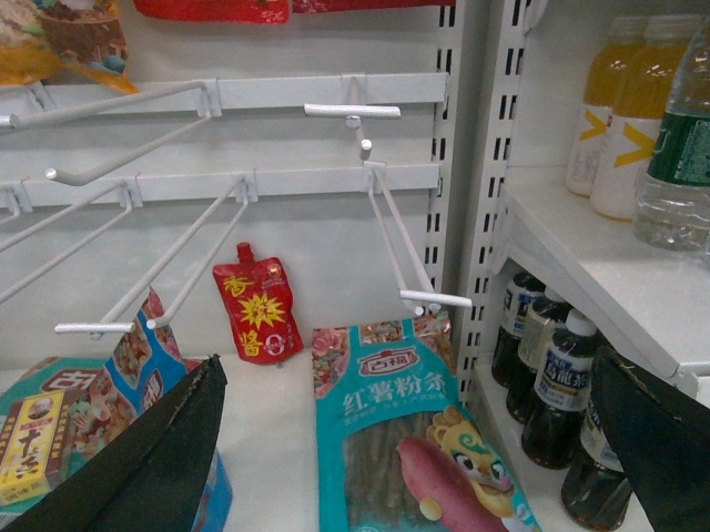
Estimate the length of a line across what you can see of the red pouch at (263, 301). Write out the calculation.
True span: about 9.0 cm
Edges: (227, 312), (291, 293)
Span in the image = sqrt((291 - 227)^2 + (312 - 293)^2) = 67 px
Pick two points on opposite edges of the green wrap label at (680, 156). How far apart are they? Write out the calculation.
True span: about 5.3 cm
Edges: (678, 184), (685, 117)
Span in the image = sqrt((685 - 678)^2 + (184 - 117)^2) = 67 px
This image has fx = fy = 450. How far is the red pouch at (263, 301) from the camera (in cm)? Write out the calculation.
Distance = focal length * true span / span in the image = 450 * 9.0 / 67 = 60.4 cm
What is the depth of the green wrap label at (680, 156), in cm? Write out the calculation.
Distance = focal length * true span / span in the image = 450 * 5.3 / 67 = 35.6 cm
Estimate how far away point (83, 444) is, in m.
0.280
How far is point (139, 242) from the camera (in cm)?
55.8
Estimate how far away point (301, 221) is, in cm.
56.6
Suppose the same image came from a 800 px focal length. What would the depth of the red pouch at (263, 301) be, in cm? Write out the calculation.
Distance = focal length * true span / span in the image = 800 * 9.0 / 67 = 107.5 cm
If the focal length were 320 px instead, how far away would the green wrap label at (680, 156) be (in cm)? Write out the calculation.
Distance = focal length * true span / span in the image = 320 * 5.3 / 67 = 25.3 cm
